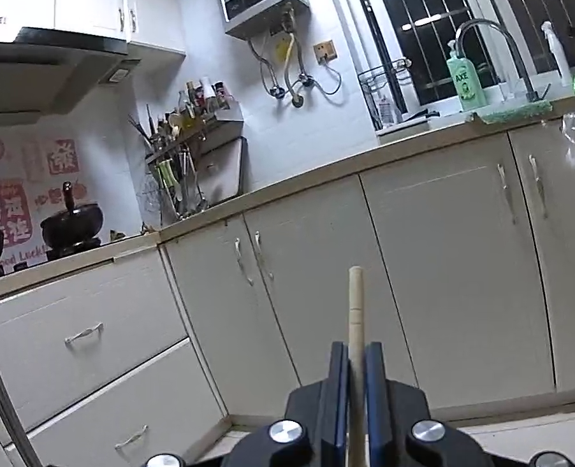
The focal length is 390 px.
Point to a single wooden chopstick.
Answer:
(355, 305)

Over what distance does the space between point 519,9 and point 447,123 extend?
23.91 inches

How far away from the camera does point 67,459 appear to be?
31.87 inches

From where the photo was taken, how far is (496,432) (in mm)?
827

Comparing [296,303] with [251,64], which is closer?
[296,303]

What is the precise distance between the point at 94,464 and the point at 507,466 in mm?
1167

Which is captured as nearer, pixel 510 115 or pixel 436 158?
pixel 510 115

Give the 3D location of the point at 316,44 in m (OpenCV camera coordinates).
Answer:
(0.094, -0.796, 1.514)

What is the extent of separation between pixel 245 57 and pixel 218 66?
6.18 inches

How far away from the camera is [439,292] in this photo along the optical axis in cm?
90.0

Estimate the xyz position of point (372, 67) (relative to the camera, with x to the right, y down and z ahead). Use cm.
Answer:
(33.0, -69.6, 150.6)

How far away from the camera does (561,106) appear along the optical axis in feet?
2.19

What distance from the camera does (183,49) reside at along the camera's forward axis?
1.84 meters

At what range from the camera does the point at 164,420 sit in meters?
1.13

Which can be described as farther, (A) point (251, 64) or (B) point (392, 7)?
(A) point (251, 64)

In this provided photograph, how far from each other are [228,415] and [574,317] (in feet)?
3.99

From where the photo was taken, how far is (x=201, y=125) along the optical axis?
1650mm

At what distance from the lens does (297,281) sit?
3.587 feet
